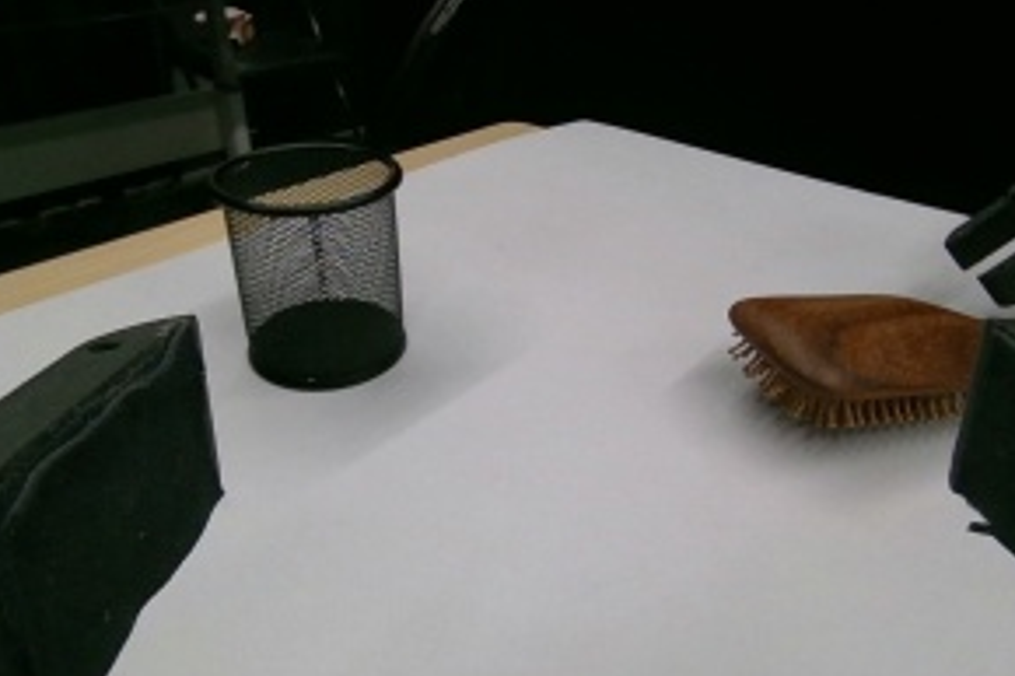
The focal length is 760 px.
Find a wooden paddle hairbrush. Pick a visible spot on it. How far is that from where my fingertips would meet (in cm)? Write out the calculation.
Where the fingertips would meet: pixel (604, 387), depth: about 11.2 cm
Wooden paddle hairbrush: pixel (880, 345), depth: about 34.1 cm
Forward = object depth - fingertip depth = 34.1 - 11.2 = 22.9 cm
Right of the fingertips: about 14.7 cm
Down from the fingertips: about -0.5 cm
Distance = sqrt(forward^2 + right^2 + down^2) = sqrt(22.9^2 + 14.7^2 + (-0.5)^2) = 27.2 cm
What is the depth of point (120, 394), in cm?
7.6
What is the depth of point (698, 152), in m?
0.728
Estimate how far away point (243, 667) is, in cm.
24.7
